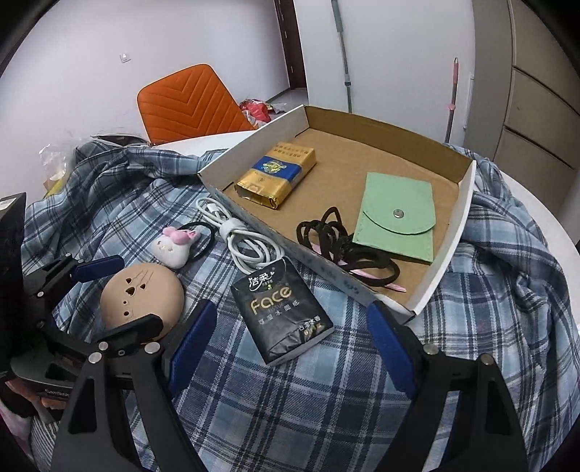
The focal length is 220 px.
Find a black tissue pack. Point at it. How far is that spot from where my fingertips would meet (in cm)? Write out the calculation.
Where the fingertips would meet: pixel (291, 304), depth ≈ 12.9 cm
Black tissue pack: pixel (283, 314), depth ≈ 13.3 cm
Forward = object depth - fingertip depth = 13.3 - 12.9 = 0.4 cm
Right of the fingertips ≈ -0.5 cm
Down from the fingertips ≈ 0.8 cm
Total distance = sqrt(forward^2 + right^2 + down^2) = sqrt(0.4^2 + (-0.5)^2 + 0.8^2) = 1.0 cm
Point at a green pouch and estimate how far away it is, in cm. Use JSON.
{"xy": [397, 216], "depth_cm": 17.6}
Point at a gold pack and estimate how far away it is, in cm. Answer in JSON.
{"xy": [277, 174], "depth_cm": 22.5}
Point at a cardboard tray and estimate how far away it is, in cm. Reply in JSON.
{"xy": [468, 203], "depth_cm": 13.2}
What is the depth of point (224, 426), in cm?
10.6
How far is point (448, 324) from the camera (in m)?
0.124
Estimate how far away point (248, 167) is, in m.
0.264
